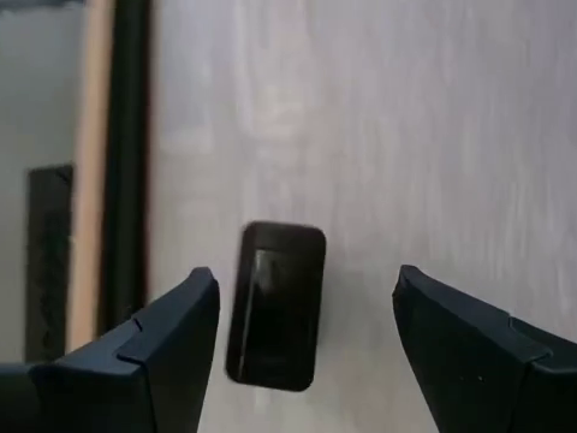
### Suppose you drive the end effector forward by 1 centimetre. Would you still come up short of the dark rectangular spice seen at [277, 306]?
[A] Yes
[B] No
A

